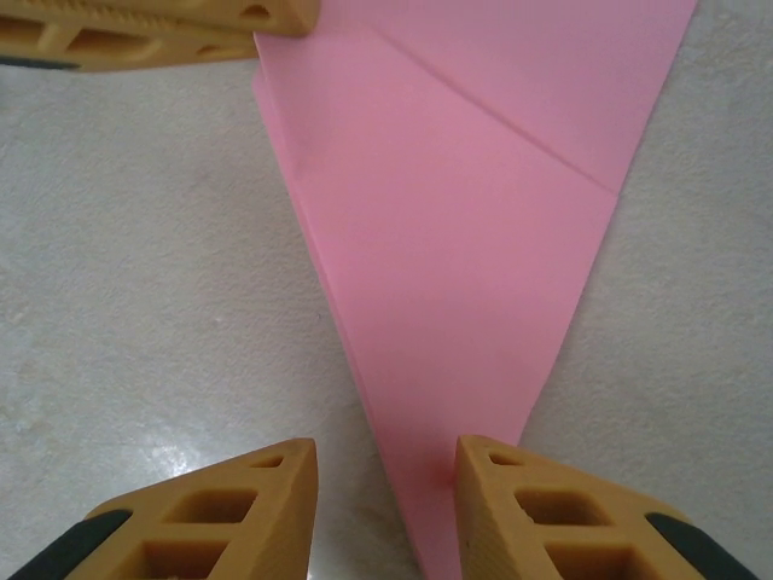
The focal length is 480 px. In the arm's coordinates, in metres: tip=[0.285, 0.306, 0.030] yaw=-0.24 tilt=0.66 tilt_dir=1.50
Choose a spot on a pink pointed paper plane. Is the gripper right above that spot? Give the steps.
Pink pointed paper plane: pixel (471, 241)
Spot straight below the gripper: (396, 447)
Error right in the image ≈ 0.018 m
Error up in the image ≈ 0.048 m
Image right, in the arm's axes = (cos(yaw), sin(yaw)) = (cos(-0.24), sin(-0.24)) = (0.971, -0.238)
Image up, in the arm's axes = (-sin(yaw), cos(yaw)) = (0.238, 0.971)
Move = error right × image right + error up × image up = 0.018 × (0.971, -0.238) + 0.048 × (0.238, 0.971) = (0.029, 0.042) m
Goal = tip + move = (0.285, 0.306) + (0.029, 0.042) = (0.314, 0.348) m
Length of the move = √(0.029² + 0.042²) = 0.051 m
Lined up (within 0.02 m)? 0.051 ≥ 0.02, so no
